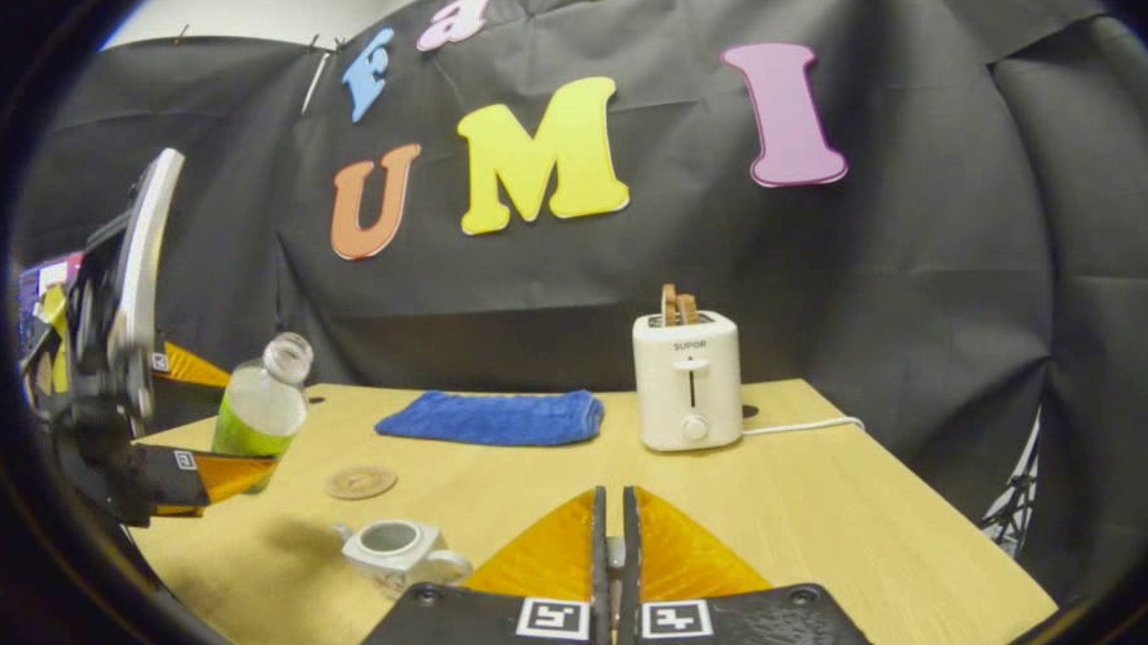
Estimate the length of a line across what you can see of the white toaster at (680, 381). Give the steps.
Physical size ≈ 12.0 cm
Opposite edges: (636, 384), (740, 378)
Size in the image = √((740 - 636)² + (384 - 378)²) = 104 px
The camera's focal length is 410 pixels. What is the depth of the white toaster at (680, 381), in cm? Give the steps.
Depth = focal length · physical size / size in the image = 410 · 12.0 / 104 = 47.3 cm
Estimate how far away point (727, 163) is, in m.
0.602
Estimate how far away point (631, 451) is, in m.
0.480
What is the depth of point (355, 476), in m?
0.378
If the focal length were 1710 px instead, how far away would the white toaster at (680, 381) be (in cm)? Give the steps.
Depth = focal length · physical size / size in the image = 1710 · 12.0 / 104 = 197.3 cm
